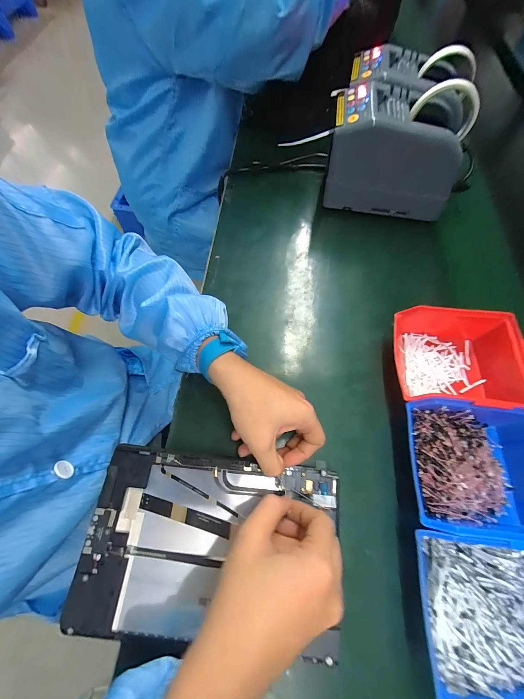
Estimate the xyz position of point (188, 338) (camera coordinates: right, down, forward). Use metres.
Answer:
(-0.075, -0.012, 0.272)

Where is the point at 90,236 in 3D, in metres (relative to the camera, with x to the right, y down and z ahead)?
(-0.183, -0.120, 0.285)

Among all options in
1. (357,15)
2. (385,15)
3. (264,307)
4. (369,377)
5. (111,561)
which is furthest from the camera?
(385,15)

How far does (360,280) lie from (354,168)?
6.44 inches

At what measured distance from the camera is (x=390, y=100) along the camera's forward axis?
376 millimetres

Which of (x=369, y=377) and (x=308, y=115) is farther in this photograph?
(x=308, y=115)

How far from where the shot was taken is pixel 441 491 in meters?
0.271

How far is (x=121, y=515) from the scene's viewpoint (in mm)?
263

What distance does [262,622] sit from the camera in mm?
169

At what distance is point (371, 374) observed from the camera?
359 mm

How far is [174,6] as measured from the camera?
33.8cm

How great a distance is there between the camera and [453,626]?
0.782 feet

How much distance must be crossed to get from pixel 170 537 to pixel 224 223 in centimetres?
58.8

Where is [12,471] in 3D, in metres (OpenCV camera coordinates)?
(-0.214, 0.105, 0.229)

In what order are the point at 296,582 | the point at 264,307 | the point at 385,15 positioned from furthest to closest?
1. the point at 385,15
2. the point at 264,307
3. the point at 296,582

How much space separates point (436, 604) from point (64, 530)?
1.180ft

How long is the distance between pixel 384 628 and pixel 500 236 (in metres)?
0.543

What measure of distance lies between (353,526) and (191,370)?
0.813 ft

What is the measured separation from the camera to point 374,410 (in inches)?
13.46

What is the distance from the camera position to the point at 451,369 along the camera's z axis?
0.351 meters

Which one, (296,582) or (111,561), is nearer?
(296,582)

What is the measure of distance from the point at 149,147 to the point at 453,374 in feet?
2.361

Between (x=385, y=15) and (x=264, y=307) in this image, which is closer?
(x=264, y=307)
